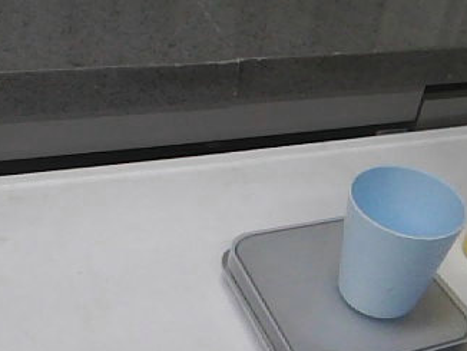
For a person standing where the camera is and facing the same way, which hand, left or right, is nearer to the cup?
Right
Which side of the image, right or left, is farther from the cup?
Left
